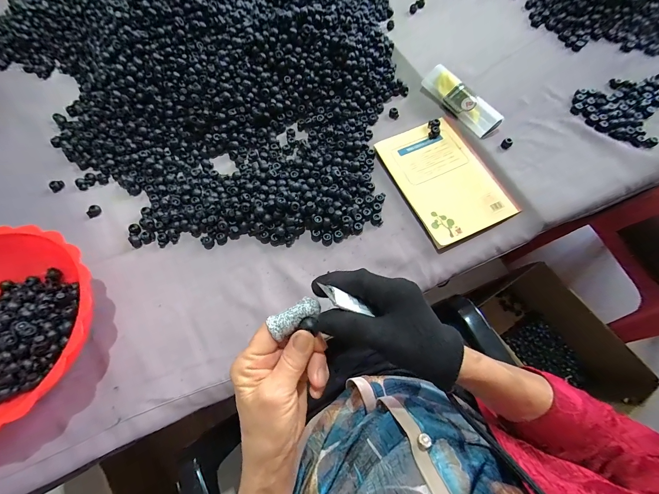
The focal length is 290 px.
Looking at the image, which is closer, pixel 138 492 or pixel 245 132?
pixel 245 132

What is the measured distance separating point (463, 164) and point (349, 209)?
0.206 metres

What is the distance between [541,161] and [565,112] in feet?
0.450

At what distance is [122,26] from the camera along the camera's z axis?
1.614 ft

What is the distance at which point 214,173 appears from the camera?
48.2 cm

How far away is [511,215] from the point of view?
17.28 inches

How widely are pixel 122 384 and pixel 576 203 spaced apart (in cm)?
68.1

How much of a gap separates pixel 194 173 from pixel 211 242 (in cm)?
13.1

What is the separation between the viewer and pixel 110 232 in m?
0.451

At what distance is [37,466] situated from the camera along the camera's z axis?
33.3 centimetres

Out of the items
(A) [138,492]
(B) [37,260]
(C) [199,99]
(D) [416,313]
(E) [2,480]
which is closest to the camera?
(D) [416,313]

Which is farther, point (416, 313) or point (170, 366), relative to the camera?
point (170, 366)

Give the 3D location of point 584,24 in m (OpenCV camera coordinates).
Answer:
(0.503, -0.439, 0.576)

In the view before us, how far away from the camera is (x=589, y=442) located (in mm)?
264

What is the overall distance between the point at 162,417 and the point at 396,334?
0.315 meters

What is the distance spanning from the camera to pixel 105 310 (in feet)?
1.323

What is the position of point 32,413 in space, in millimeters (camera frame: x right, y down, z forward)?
(-357, 201, 352)

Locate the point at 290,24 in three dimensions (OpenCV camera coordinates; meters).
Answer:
(-0.067, -0.386, 0.508)

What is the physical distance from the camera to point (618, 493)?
213 mm

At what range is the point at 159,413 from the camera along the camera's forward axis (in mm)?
355

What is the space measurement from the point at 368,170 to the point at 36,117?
24.76 inches

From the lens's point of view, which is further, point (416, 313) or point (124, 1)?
point (124, 1)

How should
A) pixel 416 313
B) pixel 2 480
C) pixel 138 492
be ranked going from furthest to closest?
1. pixel 138 492
2. pixel 2 480
3. pixel 416 313
